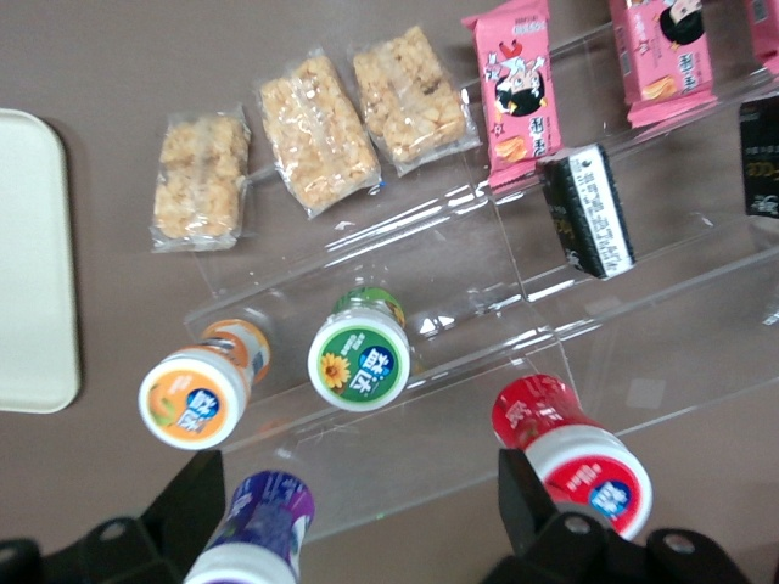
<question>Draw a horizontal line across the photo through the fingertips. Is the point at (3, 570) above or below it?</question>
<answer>Below.</answer>
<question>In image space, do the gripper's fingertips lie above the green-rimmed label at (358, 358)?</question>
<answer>No.</answer>
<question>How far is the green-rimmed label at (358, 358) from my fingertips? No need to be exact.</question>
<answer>10 centimetres.</answer>
